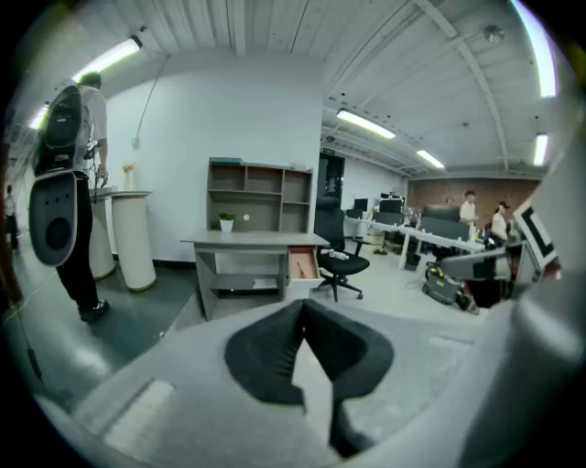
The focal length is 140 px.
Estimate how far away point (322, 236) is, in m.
1.676
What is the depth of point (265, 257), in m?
1.331
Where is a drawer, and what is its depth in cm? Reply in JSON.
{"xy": [302, 257], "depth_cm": 101.7}
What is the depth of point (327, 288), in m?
1.654
